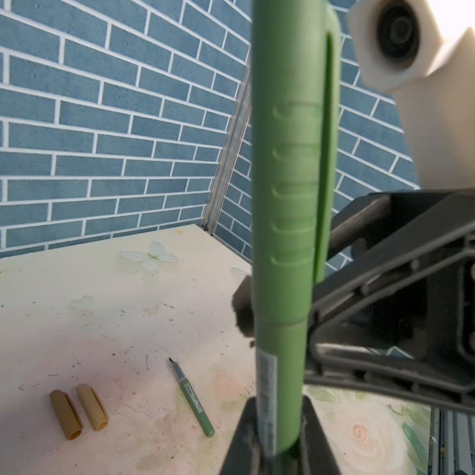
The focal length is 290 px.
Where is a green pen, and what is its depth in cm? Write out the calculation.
Pixel: (192, 399)
Edge pixels: (171, 359), (211, 436)
Size in pixels = sqrt((211 - 171)**2 + (436 - 359)**2) = 87 px
Real size ~ 11.7 cm
Distance from the camera = focal length * real size / size in pixels = 290 * 11.7 / 87 = 39.0 cm
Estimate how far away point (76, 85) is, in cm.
45.9
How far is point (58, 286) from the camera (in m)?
0.480
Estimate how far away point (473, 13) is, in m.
0.086
